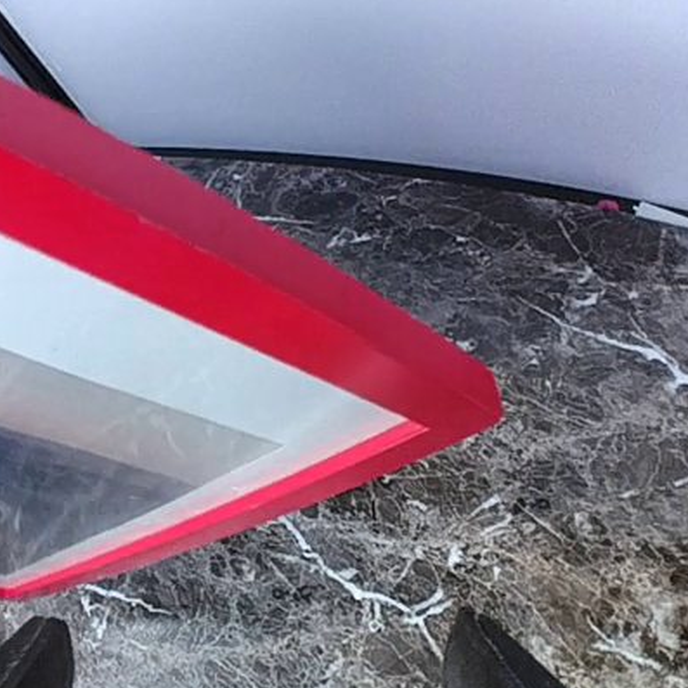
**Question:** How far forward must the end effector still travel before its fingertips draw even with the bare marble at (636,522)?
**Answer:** 17.9 centimetres

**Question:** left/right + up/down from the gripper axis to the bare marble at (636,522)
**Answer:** Right by 24.5 centimetres, down by 15.1 centimetres

